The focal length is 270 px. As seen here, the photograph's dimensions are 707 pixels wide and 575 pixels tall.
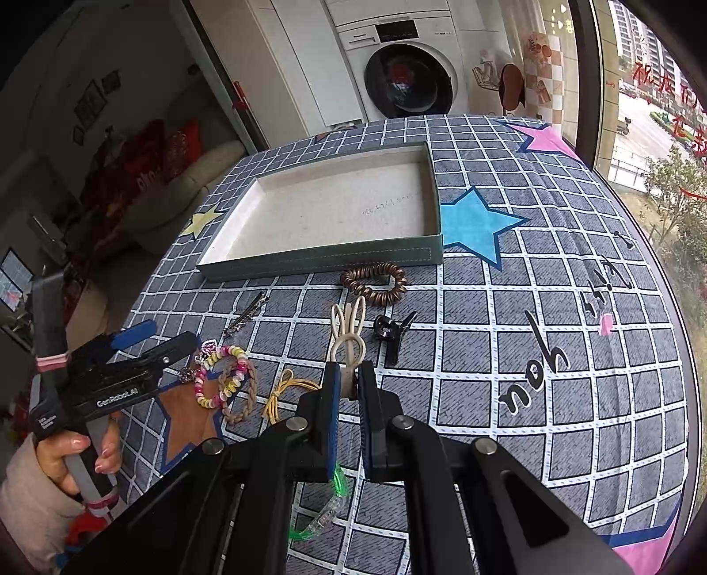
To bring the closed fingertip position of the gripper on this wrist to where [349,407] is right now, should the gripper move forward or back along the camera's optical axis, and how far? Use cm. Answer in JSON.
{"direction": "forward", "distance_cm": 6.1}

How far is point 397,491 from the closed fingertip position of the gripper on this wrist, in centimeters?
9.5

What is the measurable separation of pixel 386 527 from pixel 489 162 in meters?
0.432

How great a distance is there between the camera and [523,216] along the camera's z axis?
24.1cm

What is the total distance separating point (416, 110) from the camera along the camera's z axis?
110.7cm

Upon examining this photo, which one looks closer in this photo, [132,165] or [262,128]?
[262,128]

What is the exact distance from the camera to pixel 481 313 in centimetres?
19.9

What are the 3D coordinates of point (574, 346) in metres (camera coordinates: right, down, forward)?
(0.177, 0.034, 0.154)

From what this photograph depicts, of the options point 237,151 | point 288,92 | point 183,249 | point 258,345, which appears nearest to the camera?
point 258,345

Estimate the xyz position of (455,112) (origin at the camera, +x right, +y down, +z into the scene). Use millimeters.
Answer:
(588, -1017, 1110)

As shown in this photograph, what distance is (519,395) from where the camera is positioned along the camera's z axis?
154 millimetres

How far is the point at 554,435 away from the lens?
12.7 centimetres

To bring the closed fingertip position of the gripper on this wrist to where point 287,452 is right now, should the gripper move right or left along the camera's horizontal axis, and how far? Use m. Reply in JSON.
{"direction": "left", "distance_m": 0.017}

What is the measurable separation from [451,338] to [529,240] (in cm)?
13.9

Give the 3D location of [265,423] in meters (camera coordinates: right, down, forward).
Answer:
(-0.066, 0.100, 0.200)

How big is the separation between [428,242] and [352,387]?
0.479 ft

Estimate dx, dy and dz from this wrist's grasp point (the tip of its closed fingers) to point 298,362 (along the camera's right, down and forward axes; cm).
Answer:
(-4.2, 1.5, 9.6)

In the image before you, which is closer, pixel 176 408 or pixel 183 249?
pixel 176 408

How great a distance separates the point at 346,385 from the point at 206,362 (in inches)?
7.53

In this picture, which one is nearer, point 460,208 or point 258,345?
point 258,345

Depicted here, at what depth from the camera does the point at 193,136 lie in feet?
4.281

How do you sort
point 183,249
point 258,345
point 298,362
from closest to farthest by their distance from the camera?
point 298,362
point 258,345
point 183,249

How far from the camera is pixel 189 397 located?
23.6 cm

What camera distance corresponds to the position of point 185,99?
1255 mm

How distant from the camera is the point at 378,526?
0.134 m

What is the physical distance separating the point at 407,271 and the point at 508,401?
14.5 centimetres

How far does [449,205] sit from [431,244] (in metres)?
0.100
